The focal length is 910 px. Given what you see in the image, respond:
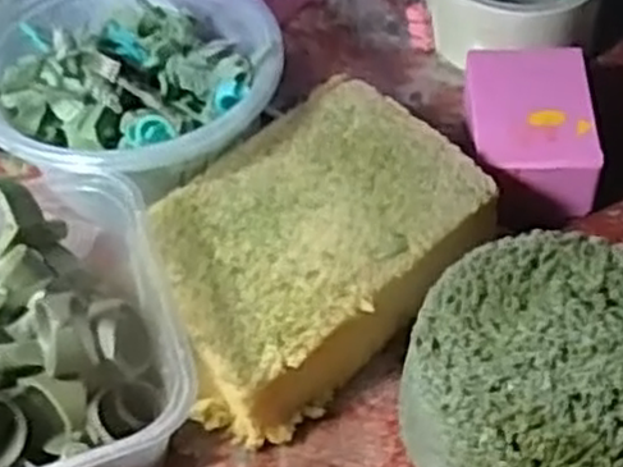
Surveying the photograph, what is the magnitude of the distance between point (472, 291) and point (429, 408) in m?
0.05

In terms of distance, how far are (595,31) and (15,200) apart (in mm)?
286

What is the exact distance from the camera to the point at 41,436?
300mm

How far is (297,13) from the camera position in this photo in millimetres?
482

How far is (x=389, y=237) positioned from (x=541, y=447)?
0.10 meters

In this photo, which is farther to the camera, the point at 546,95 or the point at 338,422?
the point at 546,95

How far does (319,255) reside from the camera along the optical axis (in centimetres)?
33.3

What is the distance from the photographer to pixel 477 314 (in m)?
0.31

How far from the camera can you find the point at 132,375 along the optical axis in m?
0.32

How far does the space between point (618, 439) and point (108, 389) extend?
169 mm

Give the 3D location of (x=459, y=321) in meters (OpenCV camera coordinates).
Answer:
(0.051, 0.030, 0.310)

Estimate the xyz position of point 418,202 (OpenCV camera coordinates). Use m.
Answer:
(0.041, -0.011, 0.342)

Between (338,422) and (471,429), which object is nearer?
(471,429)

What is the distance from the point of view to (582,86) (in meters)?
0.39

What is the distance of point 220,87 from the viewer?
0.36 meters

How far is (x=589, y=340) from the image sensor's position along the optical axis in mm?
296

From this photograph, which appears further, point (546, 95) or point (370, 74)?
point (370, 74)

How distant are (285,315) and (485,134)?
0.12 meters

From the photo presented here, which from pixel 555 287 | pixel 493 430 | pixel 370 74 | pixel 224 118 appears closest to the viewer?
pixel 493 430

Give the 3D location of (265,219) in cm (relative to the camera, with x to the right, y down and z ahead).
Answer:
(-1.6, -0.4, 34.6)

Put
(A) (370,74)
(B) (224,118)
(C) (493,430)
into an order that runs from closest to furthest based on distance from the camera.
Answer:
(C) (493,430) → (B) (224,118) → (A) (370,74)

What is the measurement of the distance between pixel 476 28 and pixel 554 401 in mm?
209

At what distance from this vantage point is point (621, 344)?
29.4 cm
